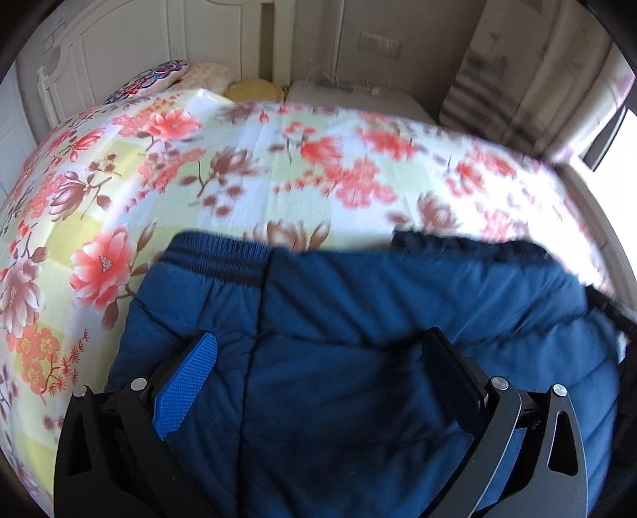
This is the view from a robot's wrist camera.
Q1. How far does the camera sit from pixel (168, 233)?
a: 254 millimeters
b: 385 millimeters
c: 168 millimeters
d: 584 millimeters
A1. c

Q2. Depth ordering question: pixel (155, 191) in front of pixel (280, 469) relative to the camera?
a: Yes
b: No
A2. b

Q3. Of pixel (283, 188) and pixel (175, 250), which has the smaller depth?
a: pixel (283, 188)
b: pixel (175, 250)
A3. b

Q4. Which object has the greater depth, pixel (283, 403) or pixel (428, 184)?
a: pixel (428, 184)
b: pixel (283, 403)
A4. a

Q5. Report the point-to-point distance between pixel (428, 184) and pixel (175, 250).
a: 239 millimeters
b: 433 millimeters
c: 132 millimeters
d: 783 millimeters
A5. a

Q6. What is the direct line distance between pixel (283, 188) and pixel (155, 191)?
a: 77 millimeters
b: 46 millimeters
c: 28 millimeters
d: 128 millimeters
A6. d

